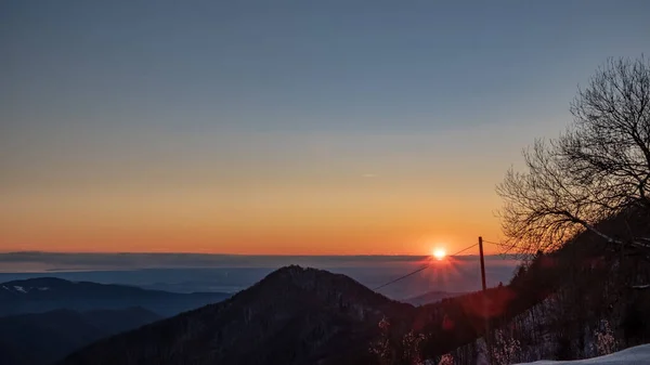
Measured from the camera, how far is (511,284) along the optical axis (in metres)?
70.0

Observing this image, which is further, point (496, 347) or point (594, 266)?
point (496, 347)

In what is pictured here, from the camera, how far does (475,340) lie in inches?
2712

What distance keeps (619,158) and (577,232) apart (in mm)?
2738

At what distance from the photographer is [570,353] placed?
37.2m

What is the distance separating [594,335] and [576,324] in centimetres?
899

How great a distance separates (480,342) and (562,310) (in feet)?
74.2

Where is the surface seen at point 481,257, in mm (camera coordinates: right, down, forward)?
(7840, 3744, 30953)

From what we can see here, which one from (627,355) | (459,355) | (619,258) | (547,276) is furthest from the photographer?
(459,355)

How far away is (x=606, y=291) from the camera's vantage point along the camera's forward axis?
74.5 feet

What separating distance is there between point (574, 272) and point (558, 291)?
29.5m

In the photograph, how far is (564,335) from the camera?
40500 millimetres

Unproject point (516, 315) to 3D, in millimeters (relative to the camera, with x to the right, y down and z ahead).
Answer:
(18612, 12970, 60156)

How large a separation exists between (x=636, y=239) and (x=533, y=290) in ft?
157

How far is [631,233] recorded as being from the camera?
1770 centimetres

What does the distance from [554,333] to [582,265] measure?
24.7 m

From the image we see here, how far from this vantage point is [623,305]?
97.2ft

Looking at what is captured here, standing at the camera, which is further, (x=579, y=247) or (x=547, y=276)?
(x=547, y=276)

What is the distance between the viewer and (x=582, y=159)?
19.1 metres

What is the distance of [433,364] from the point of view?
7306 cm

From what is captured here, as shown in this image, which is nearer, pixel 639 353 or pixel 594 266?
pixel 639 353

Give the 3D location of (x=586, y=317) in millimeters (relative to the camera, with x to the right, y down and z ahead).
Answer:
(16258, 8415, 38406)

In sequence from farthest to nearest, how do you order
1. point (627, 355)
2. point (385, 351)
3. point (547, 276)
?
point (547, 276), point (385, 351), point (627, 355)
